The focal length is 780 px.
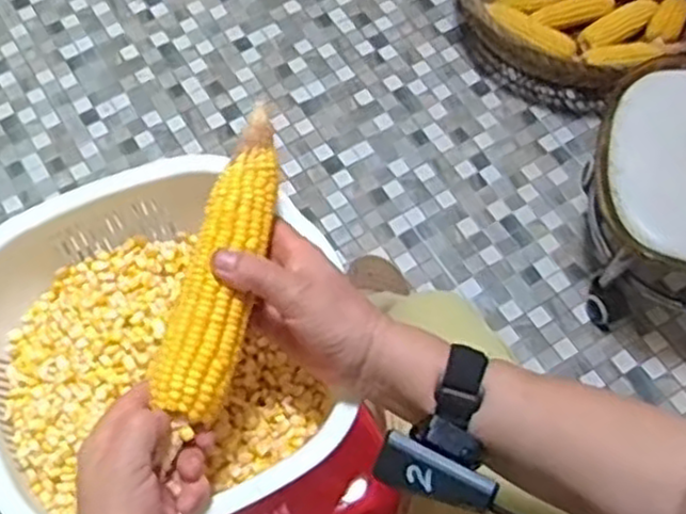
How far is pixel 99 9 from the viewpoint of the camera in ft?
4.617

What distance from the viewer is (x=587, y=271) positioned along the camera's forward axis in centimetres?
122.0

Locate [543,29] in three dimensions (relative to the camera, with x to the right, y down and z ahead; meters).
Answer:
(0.320, -0.364, 1.313)

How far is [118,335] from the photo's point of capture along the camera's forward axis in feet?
1.826

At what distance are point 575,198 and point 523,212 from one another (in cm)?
8.9

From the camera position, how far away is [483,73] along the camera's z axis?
138.7cm

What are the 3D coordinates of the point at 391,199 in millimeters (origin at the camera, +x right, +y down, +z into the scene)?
(73, -88, 1270)

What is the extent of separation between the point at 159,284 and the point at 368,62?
898 mm

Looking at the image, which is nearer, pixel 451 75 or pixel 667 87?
pixel 667 87

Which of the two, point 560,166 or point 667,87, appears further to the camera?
point 560,166

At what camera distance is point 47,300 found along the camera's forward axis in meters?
0.595

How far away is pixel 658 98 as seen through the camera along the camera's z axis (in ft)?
3.573

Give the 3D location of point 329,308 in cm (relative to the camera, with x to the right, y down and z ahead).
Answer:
(-1.0, 3.3, 47.9)

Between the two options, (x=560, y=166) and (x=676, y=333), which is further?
(x=560, y=166)

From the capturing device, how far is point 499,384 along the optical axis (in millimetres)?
466

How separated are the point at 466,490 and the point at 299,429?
141mm

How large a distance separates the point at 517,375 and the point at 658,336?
2.572 feet

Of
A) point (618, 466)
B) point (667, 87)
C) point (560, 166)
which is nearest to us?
point (618, 466)

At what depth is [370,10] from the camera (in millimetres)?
1443

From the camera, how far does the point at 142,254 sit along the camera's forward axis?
24.16 inches

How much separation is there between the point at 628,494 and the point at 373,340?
16.6cm

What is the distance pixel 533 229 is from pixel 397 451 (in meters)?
0.848

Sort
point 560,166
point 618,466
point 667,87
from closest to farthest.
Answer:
point 618,466
point 667,87
point 560,166
